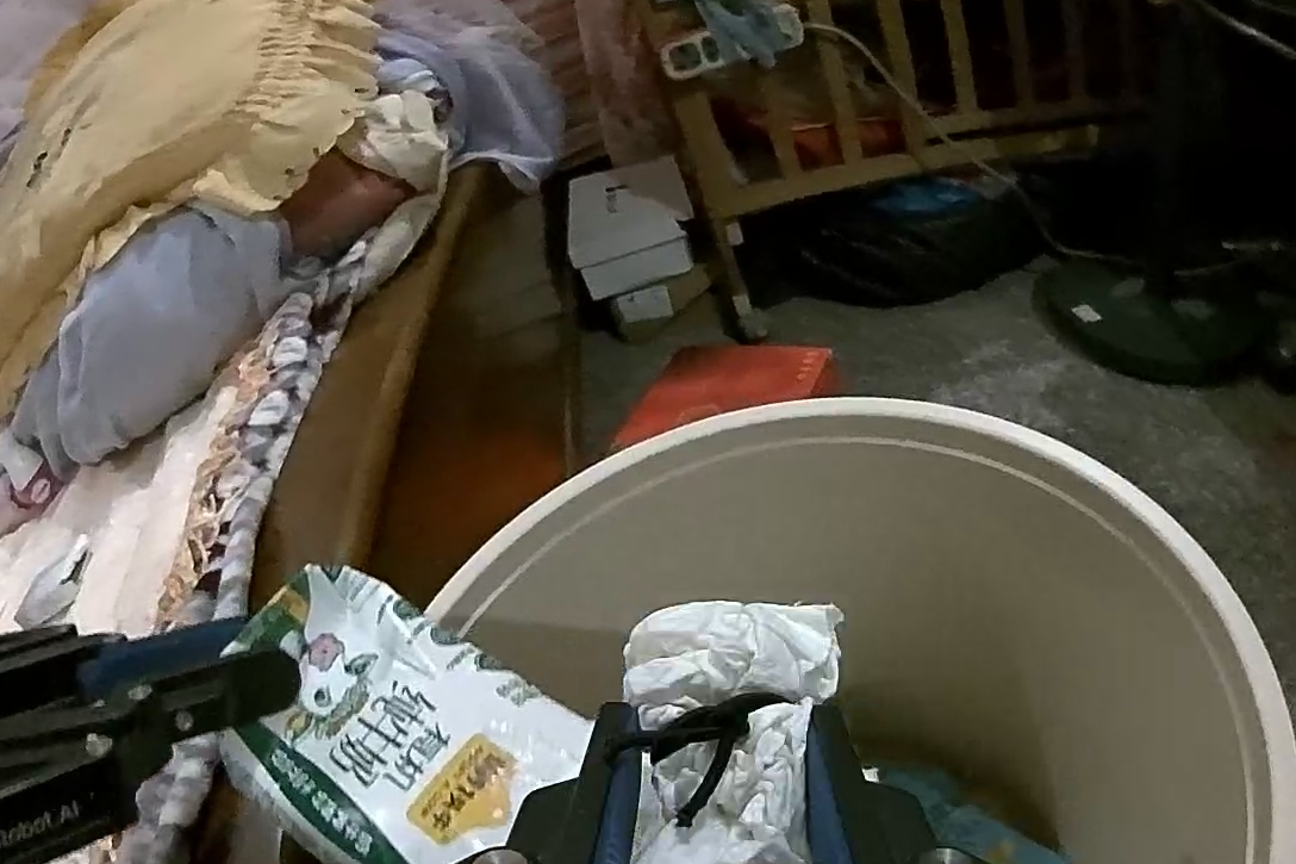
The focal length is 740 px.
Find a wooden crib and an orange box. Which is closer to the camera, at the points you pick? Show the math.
Wooden crib: pixel (998, 16), depth ≈ 74.1 cm
Orange box: pixel (708, 381), depth ≈ 87.4 cm
Depths: 74.1 < 87.4
Closer to the camera: wooden crib
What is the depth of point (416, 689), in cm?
17.2
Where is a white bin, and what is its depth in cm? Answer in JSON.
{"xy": [1045, 640], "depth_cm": 25.6}
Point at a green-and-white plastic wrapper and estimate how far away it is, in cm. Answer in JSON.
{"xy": [410, 747], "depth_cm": 16.1}
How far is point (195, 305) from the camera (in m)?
0.416
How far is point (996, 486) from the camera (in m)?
0.229
